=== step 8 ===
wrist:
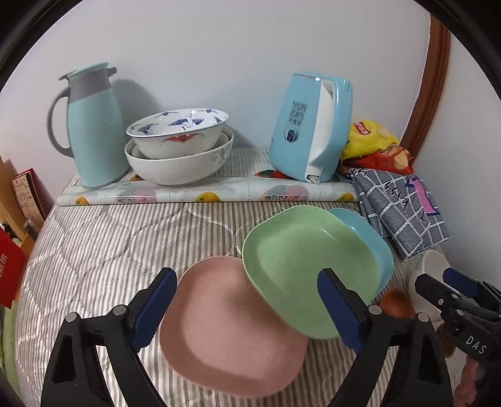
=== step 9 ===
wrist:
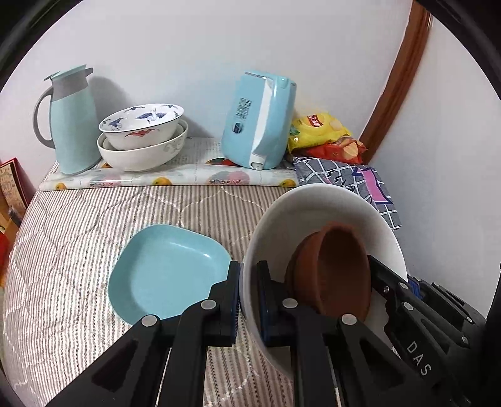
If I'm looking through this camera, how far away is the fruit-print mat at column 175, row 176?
~32.6 centimeters
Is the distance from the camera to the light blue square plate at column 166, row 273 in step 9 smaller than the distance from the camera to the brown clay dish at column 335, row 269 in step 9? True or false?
False
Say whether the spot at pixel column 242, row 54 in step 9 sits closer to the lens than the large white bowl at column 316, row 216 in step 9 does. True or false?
False
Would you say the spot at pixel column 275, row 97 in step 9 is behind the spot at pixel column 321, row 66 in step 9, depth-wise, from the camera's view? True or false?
False
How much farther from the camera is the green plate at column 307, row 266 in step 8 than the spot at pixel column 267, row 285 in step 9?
11.8 centimeters
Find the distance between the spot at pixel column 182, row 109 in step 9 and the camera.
~33.5 centimeters
